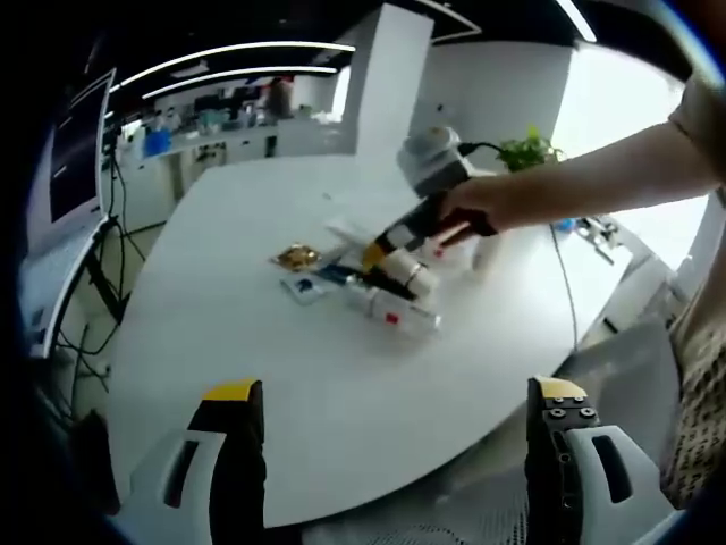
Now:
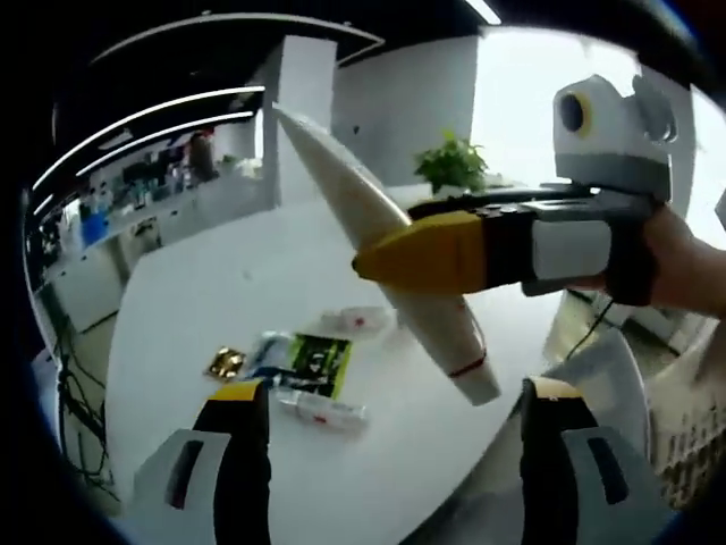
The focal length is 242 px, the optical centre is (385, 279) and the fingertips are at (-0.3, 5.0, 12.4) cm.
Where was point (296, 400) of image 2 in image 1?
[372, 295]
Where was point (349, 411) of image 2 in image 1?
[425, 317]
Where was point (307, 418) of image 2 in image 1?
[379, 316]
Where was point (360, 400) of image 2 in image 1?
[435, 311]
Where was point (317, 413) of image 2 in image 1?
[391, 311]
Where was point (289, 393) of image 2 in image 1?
[365, 289]
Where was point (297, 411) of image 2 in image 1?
[371, 306]
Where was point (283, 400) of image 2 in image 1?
[357, 293]
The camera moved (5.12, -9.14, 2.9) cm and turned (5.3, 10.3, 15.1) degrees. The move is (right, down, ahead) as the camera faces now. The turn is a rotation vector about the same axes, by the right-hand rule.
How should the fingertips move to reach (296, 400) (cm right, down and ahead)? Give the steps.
Match in image 1: (372, 295)
Lens distortion: too large to triangulate
Depth by eye: about 25.1 cm
Right of the camera: about -10.8 cm
Down from the camera: about 14.5 cm
Offset = (right, down, depth) - fingertips = (-10.8, 14.5, 25.1) - (-0.3, 5.0, 12.4) = (-10.5, 9.5, 12.7) cm
If I closed now, would that point be between the fingertips? no
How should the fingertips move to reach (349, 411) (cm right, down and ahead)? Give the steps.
Match in image 1: (425, 317)
Lens distortion: too large to triangulate
Depth by eye: about 24.5 cm
Right of the camera: about -4.1 cm
Down from the camera: about 15.1 cm
Offset = (right, down, depth) - fingertips = (-4.1, 15.1, 24.5) - (-0.3, 5.0, 12.4) = (-3.8, 10.1, 12.1) cm
If I closed now, would that point be between the fingertips? no
